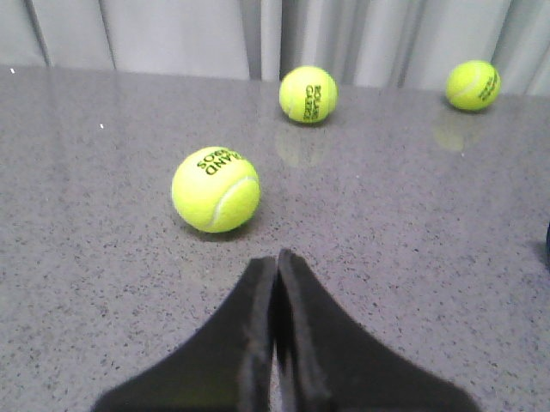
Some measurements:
**Question:** Jaw opening for the tennis ball @ (215, 189)?
**Answer:** around 69 millimeters

**Question:** Give me the range from the camera to the tennis ball @ (215, 189).
**Answer:** around 305 millimeters

